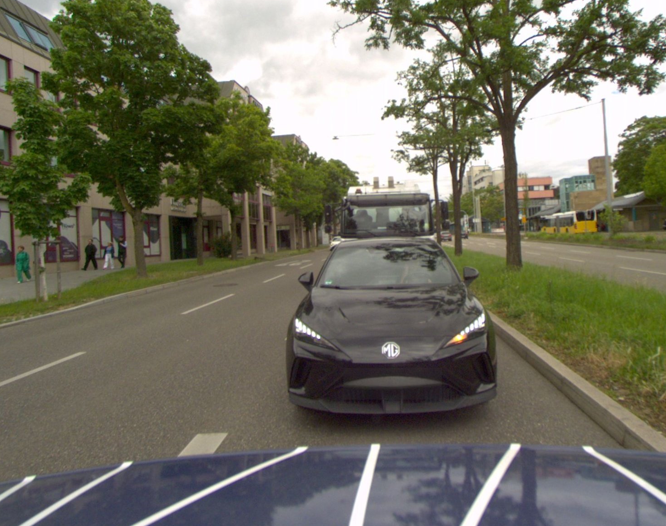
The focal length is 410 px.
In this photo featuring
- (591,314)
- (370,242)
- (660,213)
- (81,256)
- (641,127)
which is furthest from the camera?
(660,213)

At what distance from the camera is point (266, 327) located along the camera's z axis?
8109mm

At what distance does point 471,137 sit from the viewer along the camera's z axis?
1612 cm

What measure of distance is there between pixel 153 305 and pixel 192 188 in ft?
41.9

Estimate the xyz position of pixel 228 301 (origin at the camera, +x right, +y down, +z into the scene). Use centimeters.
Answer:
(-280, 104, 1207)

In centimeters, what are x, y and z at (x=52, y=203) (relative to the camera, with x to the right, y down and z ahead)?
(-754, -167, 1217)

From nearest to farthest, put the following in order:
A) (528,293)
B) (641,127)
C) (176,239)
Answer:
(528,293) → (176,239) → (641,127)

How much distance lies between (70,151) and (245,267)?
910 cm

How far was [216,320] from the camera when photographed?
921 cm

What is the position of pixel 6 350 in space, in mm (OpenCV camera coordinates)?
(-5304, 1411, 7579)

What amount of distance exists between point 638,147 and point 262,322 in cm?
4776

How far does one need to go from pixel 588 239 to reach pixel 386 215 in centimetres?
2829

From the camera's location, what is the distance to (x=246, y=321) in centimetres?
888

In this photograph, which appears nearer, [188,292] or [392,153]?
[188,292]

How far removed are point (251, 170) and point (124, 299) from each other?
1433 cm

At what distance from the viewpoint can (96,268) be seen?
24413 mm

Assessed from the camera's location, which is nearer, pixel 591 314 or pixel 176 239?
pixel 591 314

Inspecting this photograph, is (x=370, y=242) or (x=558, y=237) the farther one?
(x=558, y=237)

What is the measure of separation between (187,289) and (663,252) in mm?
23492

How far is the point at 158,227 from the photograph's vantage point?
31.6m

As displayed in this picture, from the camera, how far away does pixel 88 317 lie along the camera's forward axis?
34.5ft

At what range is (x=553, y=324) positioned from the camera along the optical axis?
5646 mm

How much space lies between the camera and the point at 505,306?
726 centimetres
